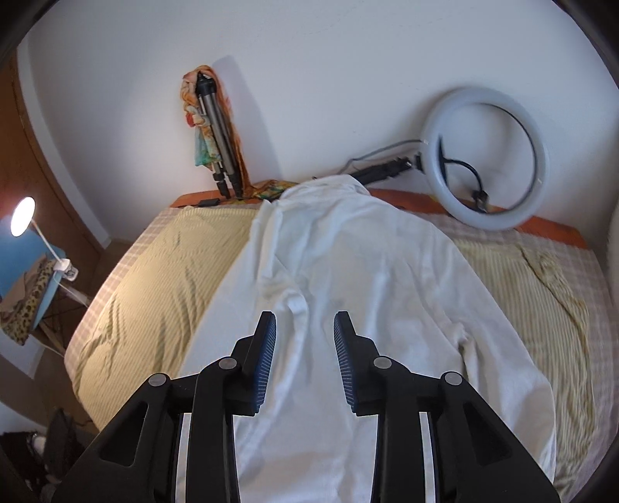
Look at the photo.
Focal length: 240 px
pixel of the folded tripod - column 221, row 136
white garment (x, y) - column 348, row 279
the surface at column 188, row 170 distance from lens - 23.8 inches
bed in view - 1
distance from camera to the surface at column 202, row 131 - 16.4 inches
